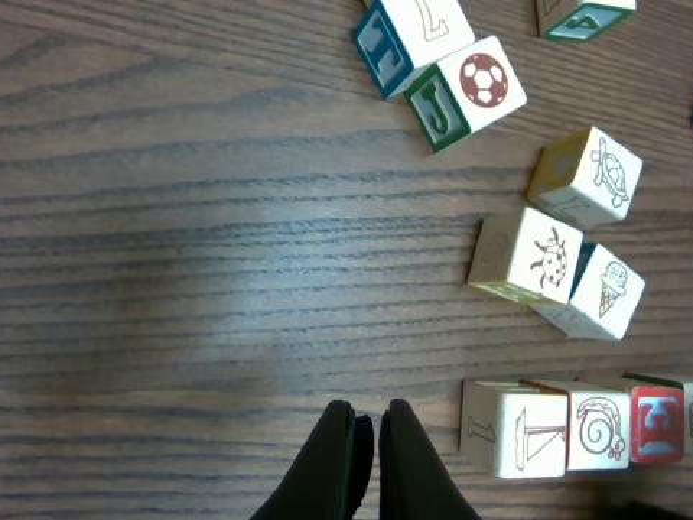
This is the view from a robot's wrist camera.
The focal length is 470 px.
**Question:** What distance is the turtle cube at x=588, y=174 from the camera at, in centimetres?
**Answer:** 18.8 centimetres

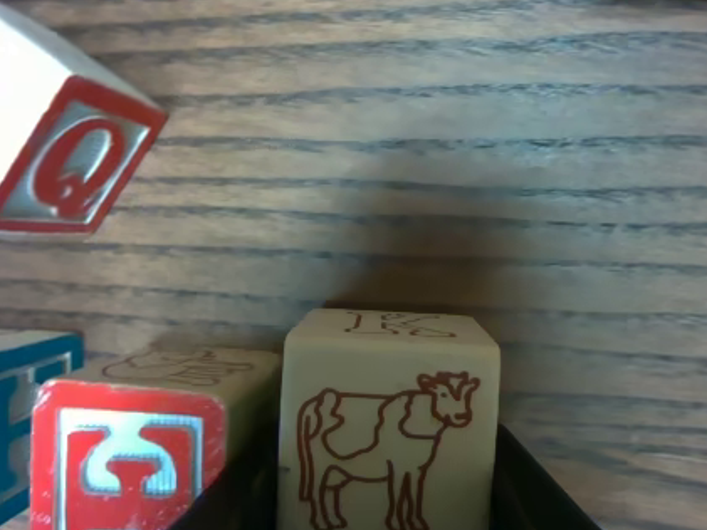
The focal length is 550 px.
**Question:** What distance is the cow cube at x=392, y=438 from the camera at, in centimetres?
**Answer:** 7.5 centimetres

